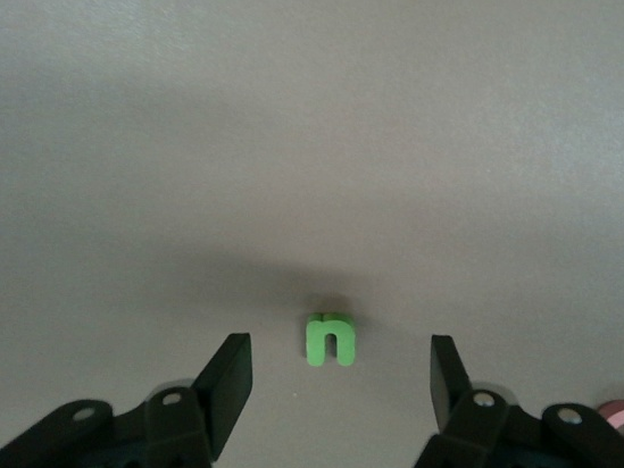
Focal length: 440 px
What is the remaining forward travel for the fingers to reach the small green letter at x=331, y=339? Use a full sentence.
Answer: Measured along the approach axis, the fingertips are short of the small green letter at x=331, y=339 by 5.2 centimetres.
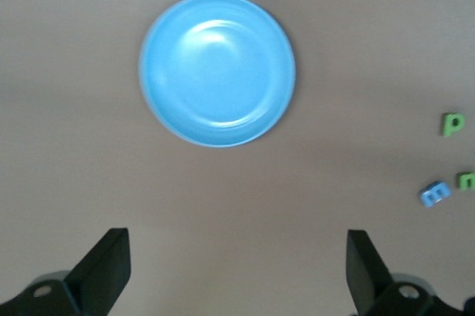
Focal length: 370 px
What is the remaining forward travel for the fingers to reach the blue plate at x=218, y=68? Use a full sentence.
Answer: Measured along the approach axis, the fingertips are short of the blue plate at x=218, y=68 by 34.1 centimetres.
